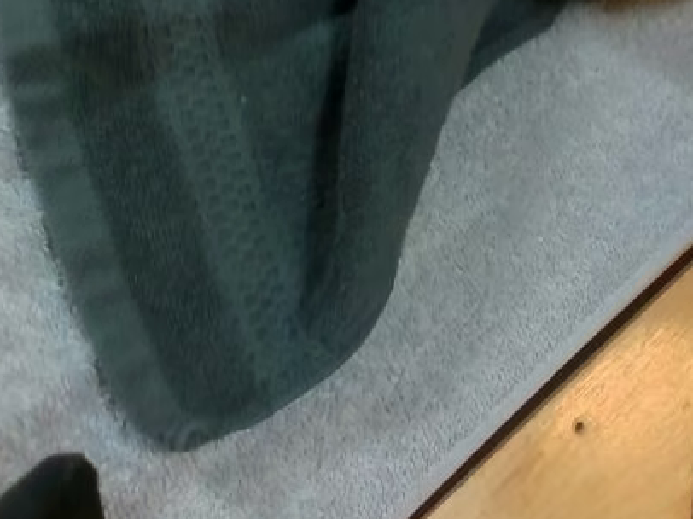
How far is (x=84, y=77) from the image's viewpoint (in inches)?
13.53

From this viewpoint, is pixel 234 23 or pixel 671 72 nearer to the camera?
pixel 234 23

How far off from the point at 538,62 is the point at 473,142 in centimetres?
4.7

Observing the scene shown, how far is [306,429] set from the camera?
0.357 m

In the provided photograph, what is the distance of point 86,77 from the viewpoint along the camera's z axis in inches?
13.54

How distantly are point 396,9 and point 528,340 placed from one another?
133mm

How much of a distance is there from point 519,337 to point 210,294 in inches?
4.75

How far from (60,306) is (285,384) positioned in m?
0.079

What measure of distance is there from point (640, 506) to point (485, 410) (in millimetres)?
74

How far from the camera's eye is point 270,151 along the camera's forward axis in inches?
14.36

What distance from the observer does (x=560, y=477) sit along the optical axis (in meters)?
0.389

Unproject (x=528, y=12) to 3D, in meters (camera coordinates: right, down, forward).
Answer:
(0.072, -0.098, 0.410)

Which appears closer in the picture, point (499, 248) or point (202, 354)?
point (202, 354)

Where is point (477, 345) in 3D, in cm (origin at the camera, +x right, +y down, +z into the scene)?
(4.8, 3.2, 38.6)

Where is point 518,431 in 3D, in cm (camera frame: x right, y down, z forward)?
(6.3, 6.3, 38.6)

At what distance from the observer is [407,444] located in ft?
1.214

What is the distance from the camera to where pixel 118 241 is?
341 mm

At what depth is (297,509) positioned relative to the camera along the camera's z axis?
0.352 meters

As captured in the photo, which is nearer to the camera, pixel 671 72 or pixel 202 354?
pixel 202 354

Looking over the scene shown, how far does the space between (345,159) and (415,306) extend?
6.0 cm

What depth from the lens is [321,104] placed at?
374mm
